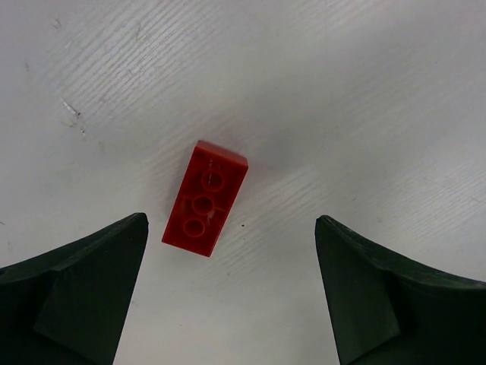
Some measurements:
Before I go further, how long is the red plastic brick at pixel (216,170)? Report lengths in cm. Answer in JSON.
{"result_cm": 6.6}
